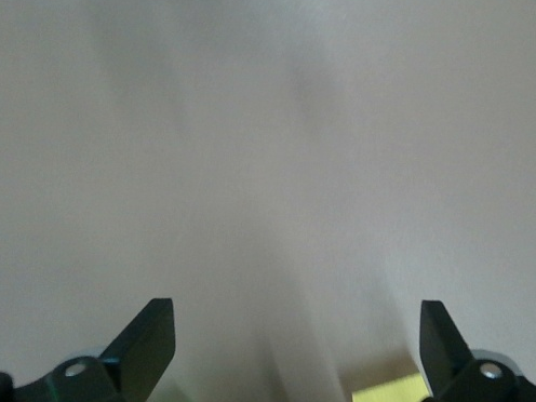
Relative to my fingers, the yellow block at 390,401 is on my right.
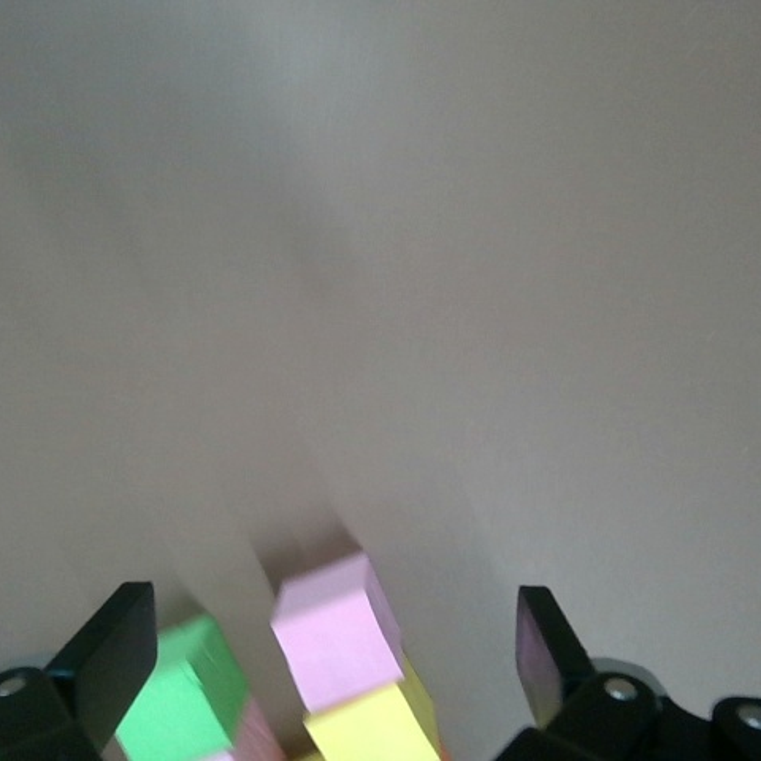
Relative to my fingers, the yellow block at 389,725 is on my right.
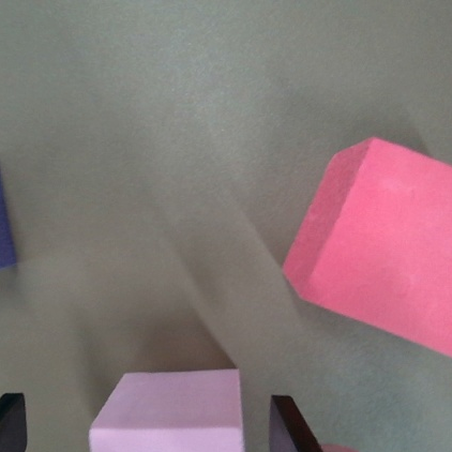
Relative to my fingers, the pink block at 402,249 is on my right.
